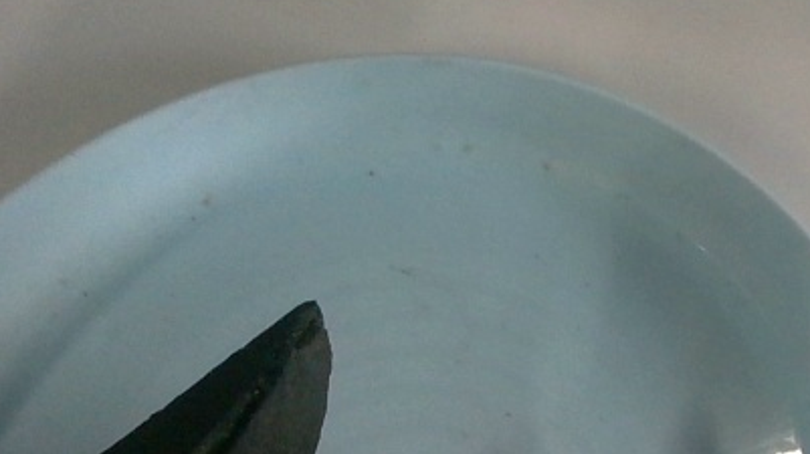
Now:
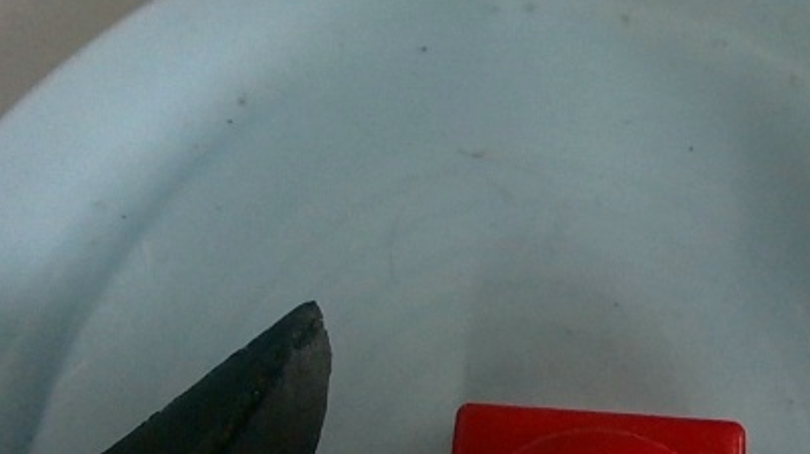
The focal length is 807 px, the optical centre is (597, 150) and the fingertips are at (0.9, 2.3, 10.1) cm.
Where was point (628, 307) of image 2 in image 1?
[517, 417]
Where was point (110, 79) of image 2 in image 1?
[96, 174]
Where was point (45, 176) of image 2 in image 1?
[23, 253]
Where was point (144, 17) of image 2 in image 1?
[138, 125]
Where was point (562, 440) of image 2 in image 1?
out of view
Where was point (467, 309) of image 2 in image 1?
[382, 406]
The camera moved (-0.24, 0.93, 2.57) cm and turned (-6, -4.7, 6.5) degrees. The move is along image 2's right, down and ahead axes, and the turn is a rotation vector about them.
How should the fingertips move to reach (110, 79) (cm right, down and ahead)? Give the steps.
Match in image 1: (96, 174)
Lens distortion: small
Corrected for the turn = (96, 174) rotated by (6, 4.7, -6.5) degrees = (185, 141)
Parallax in x = 185 - 110 = 75 px
Pixels from centre = 185 - 597 = -412 px
Depth = (focal length * move right - pixels from centre * move ahead) / parallax = (807 * (-0.24) - (-412) * 2.57) / 75 = (-193.68 - (-1058.84)) / 75 = 865.16 / 75 = 11.5 cm
Right of the camera = (x - centre x) * depth / focal length = (110 - 597) * 11.5 / 807 = -6.9 cm
Down from the camera = (y - centre y) * depth / focal length = (79 - 150) * 11.5 / 807 = -1.0 cm
From the fingertips = (right, down, depth) - fingertips = (-6.9, -1.0, 11.5) - (0.9, 2.3, 10.1) = (-7.8, -3.3, 1.4) cm
If I closed now, would that point be between the fingertips? no
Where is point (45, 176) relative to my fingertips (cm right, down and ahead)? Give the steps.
Match in image 1: (23, 253)
Lens distortion: small
Corrected for the turn = (23, 253) rotated by (6, 4.7, -6.5) degrees = (132, 222)
Parallax in x = 132 - 45 = 87 px
Pixels from centre = 132 - 597 = -465 px
Depth = (focal length * move right - pixels from centre * move ahead) / parallax = (807 * (-0.24) - (-465) * 2.57) / 87 = (-193.68 - (-1195.05)) / 87 = 1001.37 / 87 = 11.5 cm
Right of the camera: about -8.0 cm
Down from the camera: about 0.4 cm
From the fingertips = (right, down, depth) - fingertips = (-8.0, 0.4, 11.5) - (0.9, 2.3, 10.1) = (-8.9, -1.9, 1.4) cm
If I closed now, would that point be between the fingertips? no
